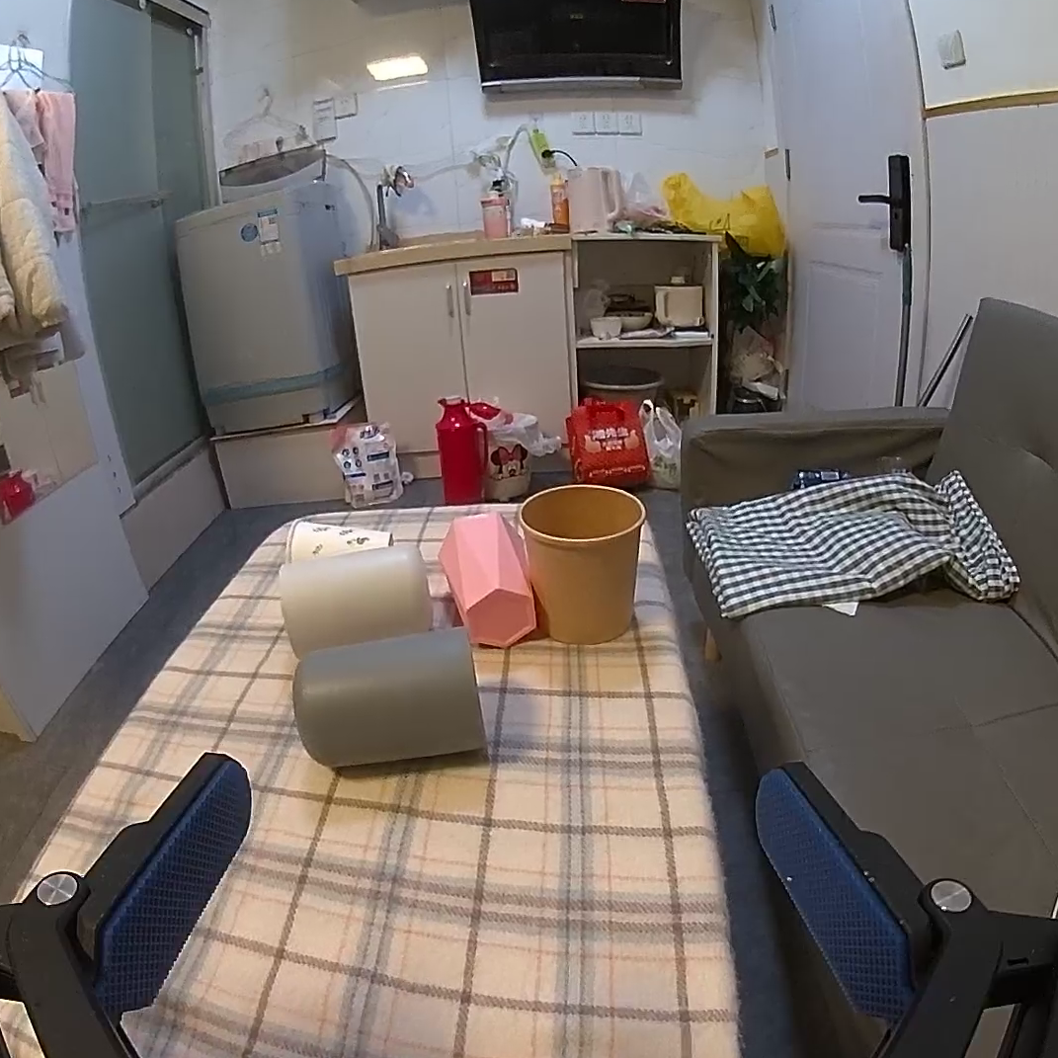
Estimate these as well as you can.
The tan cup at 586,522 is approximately 0.073m in width.
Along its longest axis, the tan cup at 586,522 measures 0.121m.
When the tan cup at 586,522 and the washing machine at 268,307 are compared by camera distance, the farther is the washing machine.
